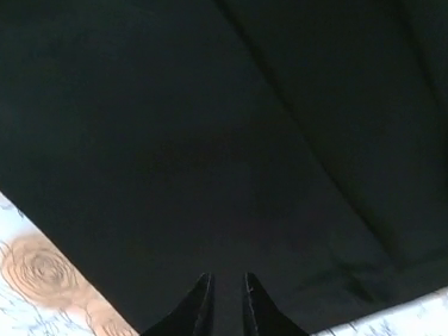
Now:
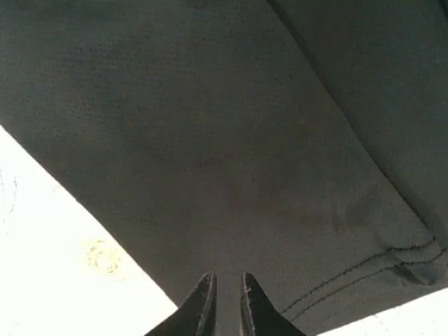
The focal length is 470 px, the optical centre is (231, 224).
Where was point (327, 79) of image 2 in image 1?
[280, 89]
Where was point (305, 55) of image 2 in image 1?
[257, 63]
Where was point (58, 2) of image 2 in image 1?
out of view
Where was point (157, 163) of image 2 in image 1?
[102, 170]
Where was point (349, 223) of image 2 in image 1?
[304, 238]
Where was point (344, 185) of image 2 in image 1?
[299, 199]
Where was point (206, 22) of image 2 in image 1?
[151, 23]
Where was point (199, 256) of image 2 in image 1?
[148, 268]
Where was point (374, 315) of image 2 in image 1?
[327, 330]
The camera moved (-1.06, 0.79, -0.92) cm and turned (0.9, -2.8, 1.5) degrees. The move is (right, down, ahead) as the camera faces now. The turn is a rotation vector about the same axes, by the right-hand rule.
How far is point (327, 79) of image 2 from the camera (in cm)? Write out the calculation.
In image 1: (280, 89)
Lens distortion: small
Corrected for the turn = (280, 89) rotated by (-0.9, 2.8, -1.5) degrees = (300, 95)
Shift in x = 300 - 327 = -27 px
Pixels from centre = 300 - 231 = 69 px
Depth = (focal length * move right - pixels from centre * move ahead) / shift = (470 * (-1.06) - 69 * (-0.92)) / (-27) = (-498.2 - (-63.48)) / (-27) = -434.72 / (-27) = 16.1 cm
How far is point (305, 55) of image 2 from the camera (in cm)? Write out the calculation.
In image 1: (257, 63)
Lens distortion: small
Corrected for the turn = (257, 63) rotated by (-0.9, 2.8, -1.5) degrees = (276, 70)
Shift in x = 276 - 305 = -29 px
Pixels from centre = 276 - 231 = 45 px
Depth = (focal length * move right - pixels from centre * move ahead) / shift = (470 * (-1.06) - 45 * (-0.92)) / (-29) = (-498.2 - (-41.4)) / (-29) = -456.8 / (-29) = 15.8 cm
